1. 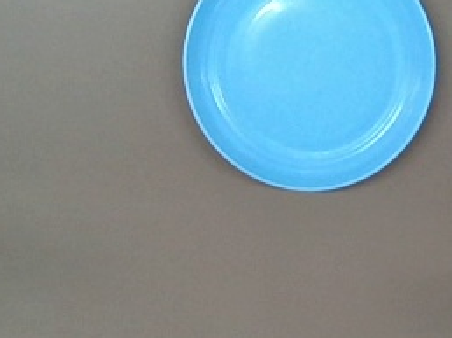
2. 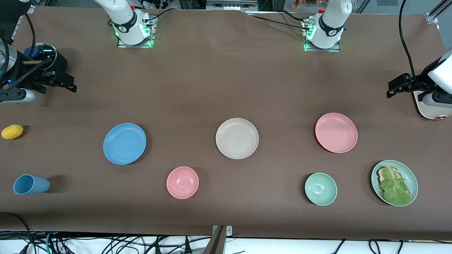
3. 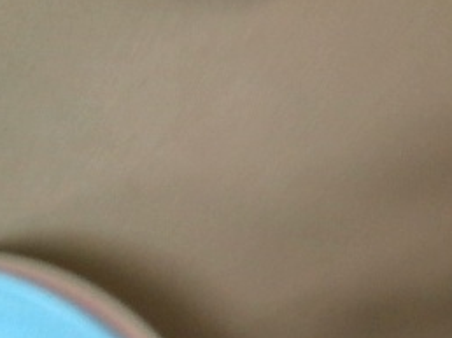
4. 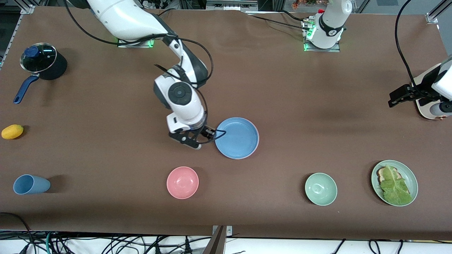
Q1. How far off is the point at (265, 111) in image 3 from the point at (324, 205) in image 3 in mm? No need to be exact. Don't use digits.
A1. forty-three millimetres

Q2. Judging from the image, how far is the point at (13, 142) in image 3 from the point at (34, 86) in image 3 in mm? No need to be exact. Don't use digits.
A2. twenty-five millimetres

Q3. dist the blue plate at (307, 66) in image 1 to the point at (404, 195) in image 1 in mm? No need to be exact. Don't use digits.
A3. one hundred thirty-five millimetres

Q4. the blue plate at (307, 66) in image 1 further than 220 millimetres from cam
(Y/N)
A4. Y

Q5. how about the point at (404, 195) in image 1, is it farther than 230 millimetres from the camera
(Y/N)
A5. Y

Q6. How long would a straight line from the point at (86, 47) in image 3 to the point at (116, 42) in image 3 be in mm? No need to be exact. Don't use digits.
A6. thirteen millimetres

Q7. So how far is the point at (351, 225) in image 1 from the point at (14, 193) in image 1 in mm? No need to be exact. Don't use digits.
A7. two hundred ninety-five millimetres

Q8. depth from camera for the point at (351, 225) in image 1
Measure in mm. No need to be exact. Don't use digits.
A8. five hundred seventy-two millimetres

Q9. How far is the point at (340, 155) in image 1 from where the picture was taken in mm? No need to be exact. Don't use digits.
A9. five hundred fifty-two millimetres

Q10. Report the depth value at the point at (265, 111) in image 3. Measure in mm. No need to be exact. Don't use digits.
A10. two hundred sixty-four millimetres

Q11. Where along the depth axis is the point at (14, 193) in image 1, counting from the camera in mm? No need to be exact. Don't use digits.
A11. six hundred twenty-two millimetres

